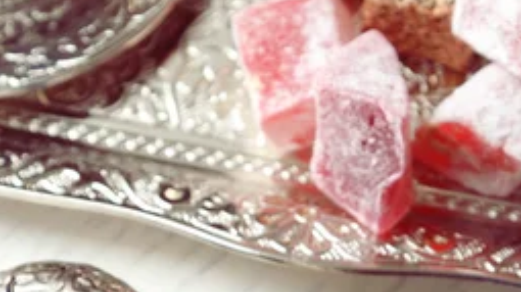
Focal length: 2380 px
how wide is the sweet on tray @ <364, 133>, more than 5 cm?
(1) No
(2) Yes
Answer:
(1) No
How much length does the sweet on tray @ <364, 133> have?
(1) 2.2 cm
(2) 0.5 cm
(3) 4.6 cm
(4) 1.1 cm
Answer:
(3) 4.6 cm
